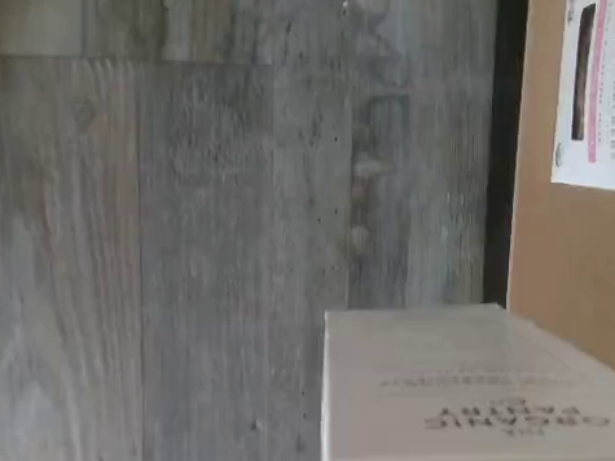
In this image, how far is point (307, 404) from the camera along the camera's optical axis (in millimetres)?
549

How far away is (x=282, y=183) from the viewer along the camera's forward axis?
529mm

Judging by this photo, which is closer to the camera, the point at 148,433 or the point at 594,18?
the point at 594,18

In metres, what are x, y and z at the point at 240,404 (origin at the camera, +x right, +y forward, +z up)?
(-0.047, 0.546, -0.122)

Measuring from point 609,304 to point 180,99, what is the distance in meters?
0.300

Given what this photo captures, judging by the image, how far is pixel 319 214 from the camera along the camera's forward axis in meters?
0.534

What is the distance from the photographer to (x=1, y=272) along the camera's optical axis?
20.64 inches

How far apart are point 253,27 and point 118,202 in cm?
14.6

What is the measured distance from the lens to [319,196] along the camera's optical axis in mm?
532

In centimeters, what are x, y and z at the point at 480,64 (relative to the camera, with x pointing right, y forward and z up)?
(11.7, 52.9, 11.2)

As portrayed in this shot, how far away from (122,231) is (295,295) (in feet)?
0.411

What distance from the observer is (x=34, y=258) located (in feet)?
1.721

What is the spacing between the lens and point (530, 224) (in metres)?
0.472

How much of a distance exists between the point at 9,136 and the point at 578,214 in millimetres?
363

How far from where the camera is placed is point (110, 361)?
1.760 ft

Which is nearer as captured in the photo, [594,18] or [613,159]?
[613,159]

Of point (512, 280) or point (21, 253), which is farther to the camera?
point (21, 253)
